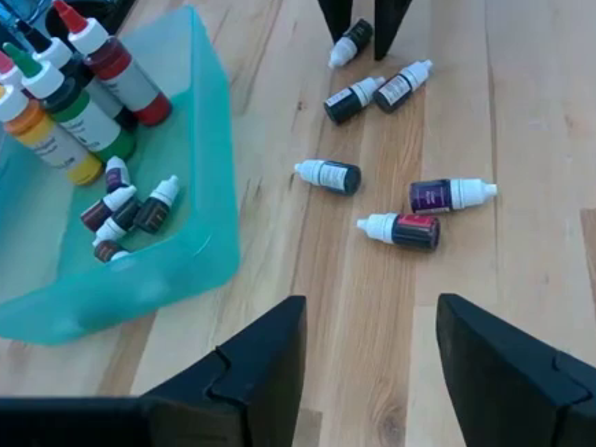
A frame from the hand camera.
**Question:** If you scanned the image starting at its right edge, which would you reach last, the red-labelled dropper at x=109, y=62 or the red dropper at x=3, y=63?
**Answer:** the red dropper

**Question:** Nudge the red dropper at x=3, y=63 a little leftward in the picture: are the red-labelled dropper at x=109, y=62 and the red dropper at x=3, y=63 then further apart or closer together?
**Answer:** further apart

